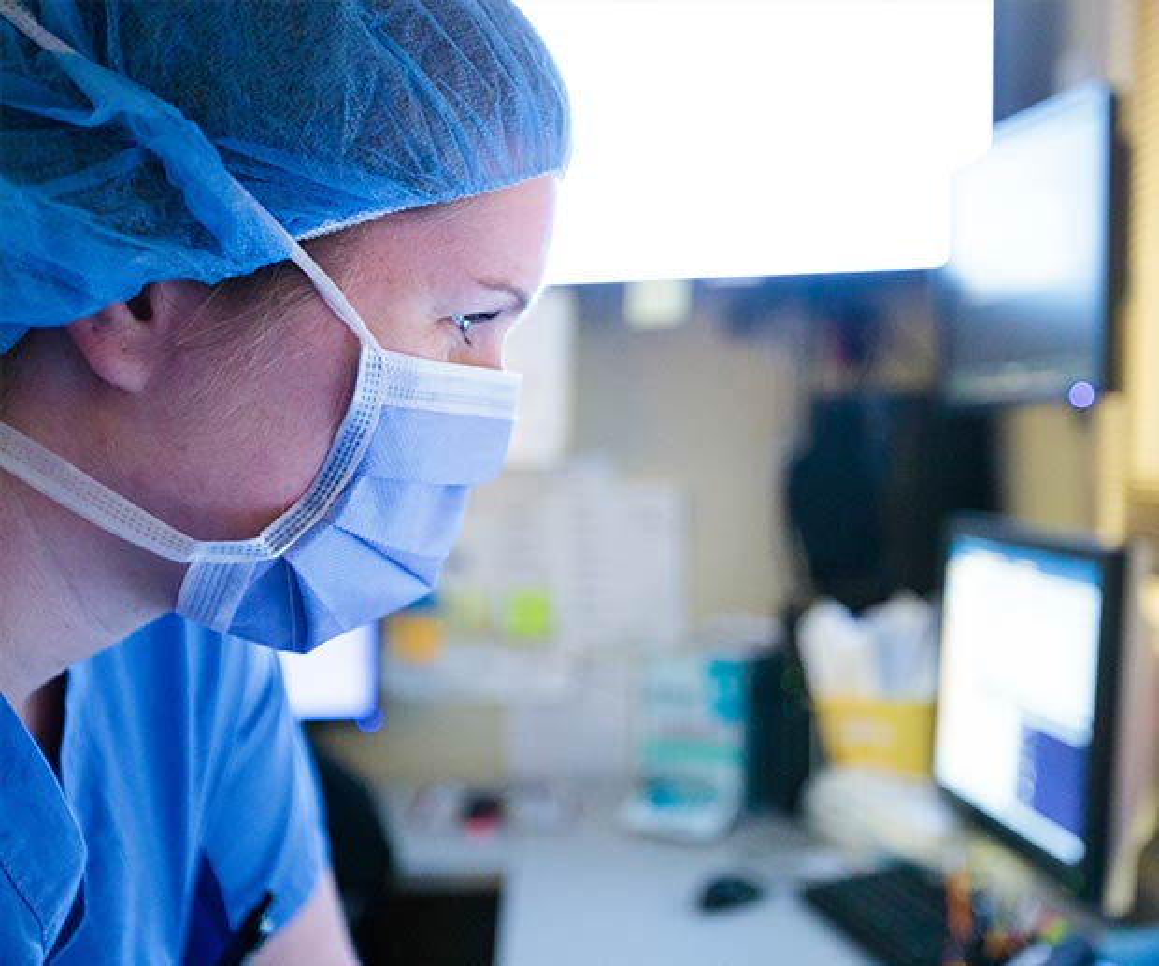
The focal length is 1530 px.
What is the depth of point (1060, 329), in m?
1.429
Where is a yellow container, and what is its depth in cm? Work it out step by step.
Pixel: (877, 733)
Edge pixels: (817, 722), (931, 744)
Size in the image = √((931 - 817)² + (744 - 722)²) = 116 px
True size ≈ 12.4 cm
Distance = focal length × true size / size in the image = 1530 × 12.4 / 116 = 163.6 cm
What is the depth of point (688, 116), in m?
1.745
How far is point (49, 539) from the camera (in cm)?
99.7
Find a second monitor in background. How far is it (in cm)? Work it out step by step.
Pixel: (1040, 697)
Edge pixels: (1014, 525), (1077, 895)
Size in the image = √((1077 - 1014)² + (895 - 525)²) = 375 px
True size ≈ 33.4 cm
Distance = focal length × true size / size in the image = 1530 × 33.4 / 375 = 136.3 cm
